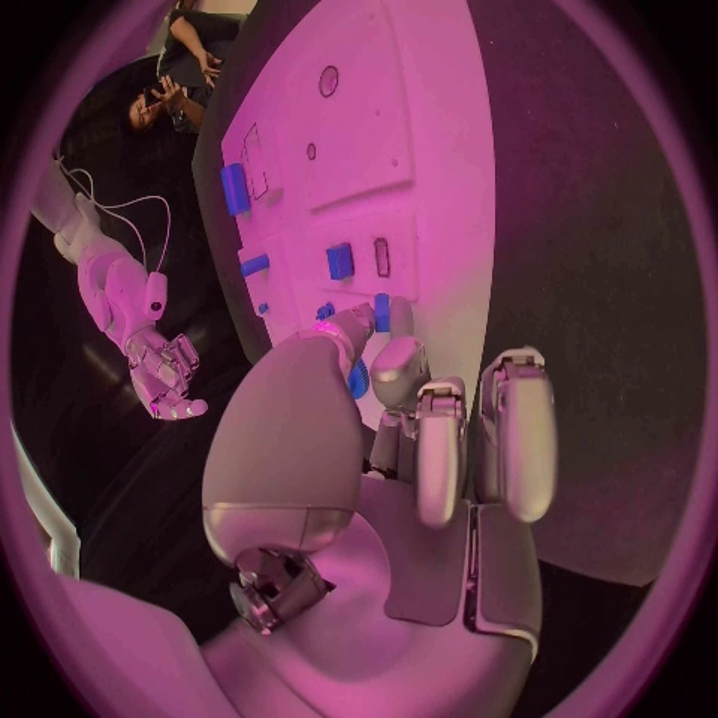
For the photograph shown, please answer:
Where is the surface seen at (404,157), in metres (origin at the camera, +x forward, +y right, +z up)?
(0.102, 0.027, 0.101)

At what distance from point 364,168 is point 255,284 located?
26.0 cm

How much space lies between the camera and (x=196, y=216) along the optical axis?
69.7cm

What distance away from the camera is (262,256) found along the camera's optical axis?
23.9 centimetres

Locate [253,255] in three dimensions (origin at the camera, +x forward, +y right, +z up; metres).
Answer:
(0.270, -0.165, 0.127)

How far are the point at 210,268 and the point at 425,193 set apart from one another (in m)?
1.092

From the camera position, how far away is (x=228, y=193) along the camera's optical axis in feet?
0.703

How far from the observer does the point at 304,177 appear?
155 millimetres

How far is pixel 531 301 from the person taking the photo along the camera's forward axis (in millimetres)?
97

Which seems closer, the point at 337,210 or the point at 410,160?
the point at 410,160

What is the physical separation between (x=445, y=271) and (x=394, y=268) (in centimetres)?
3.7

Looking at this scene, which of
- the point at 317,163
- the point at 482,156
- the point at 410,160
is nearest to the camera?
the point at 482,156

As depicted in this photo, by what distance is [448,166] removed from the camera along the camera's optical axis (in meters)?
0.094

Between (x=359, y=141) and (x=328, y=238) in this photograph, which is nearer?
(x=359, y=141)

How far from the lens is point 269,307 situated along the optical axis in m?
0.302

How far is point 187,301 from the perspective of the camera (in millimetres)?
787

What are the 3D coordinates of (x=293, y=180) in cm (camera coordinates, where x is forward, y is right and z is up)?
(17.3, -7.0, 14.8)

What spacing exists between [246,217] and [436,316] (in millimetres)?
307

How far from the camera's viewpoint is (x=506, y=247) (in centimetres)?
9.5

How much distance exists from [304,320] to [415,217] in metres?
0.190

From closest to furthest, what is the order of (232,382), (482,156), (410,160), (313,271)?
(482,156) → (410,160) → (313,271) → (232,382)

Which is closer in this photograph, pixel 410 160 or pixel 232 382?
pixel 410 160

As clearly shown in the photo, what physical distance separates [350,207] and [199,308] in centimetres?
107.5
